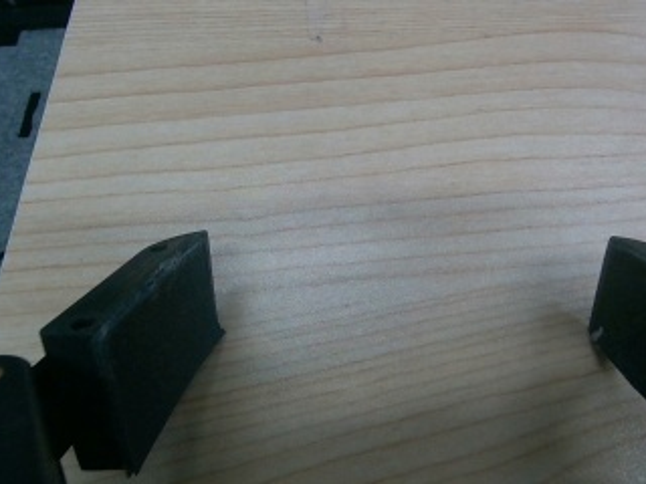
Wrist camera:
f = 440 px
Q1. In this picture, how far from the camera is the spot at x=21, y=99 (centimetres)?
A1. 89.1

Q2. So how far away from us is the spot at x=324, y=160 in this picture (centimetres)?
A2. 12.3

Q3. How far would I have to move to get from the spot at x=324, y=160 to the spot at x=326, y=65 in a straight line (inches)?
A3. 1.4

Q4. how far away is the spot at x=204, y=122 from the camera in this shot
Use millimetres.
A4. 132

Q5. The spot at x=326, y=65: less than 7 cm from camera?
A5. no

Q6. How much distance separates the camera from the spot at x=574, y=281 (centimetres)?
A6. 10.3

